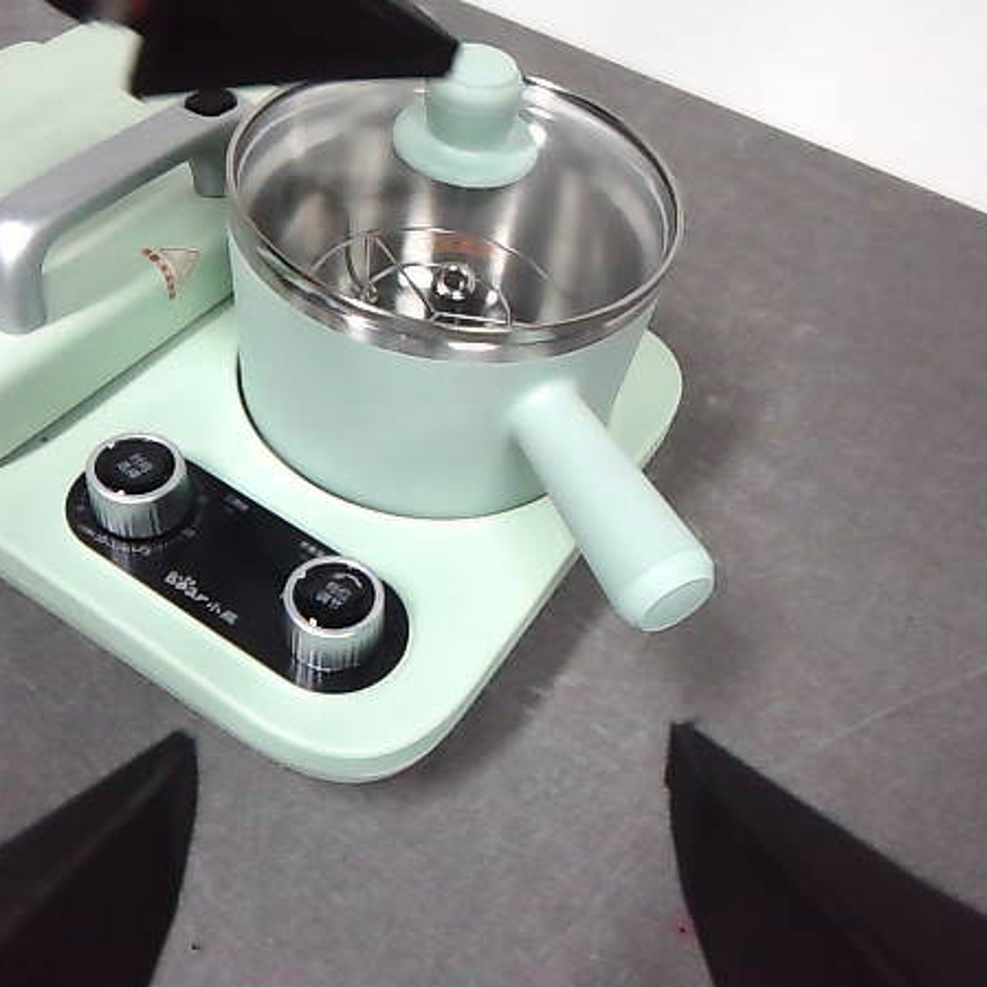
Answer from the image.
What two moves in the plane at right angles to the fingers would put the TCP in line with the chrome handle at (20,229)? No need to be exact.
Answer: Left 14 centimetres, up 4 centimetres.
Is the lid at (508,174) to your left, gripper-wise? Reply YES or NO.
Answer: NO.
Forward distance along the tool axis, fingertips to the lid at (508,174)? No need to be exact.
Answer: 24 centimetres.
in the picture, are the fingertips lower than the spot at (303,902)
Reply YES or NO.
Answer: NO.
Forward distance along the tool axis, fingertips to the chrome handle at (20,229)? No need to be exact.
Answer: 25 centimetres.
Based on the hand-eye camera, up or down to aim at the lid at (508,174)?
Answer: Up.
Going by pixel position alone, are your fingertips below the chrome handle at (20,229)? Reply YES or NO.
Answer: YES.
